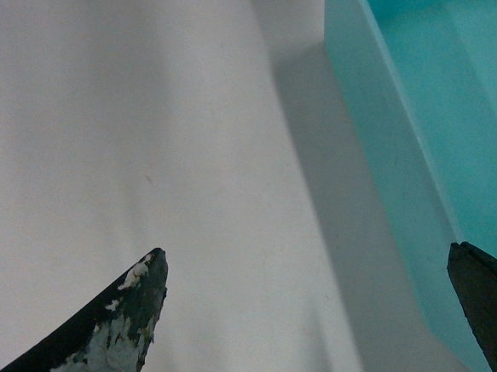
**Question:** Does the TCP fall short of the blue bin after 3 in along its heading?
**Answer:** Yes.

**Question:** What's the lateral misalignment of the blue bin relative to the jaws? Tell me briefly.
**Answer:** 4.2 in right, roughly.

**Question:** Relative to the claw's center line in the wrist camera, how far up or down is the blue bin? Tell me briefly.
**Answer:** Roughly 1.0 in up.

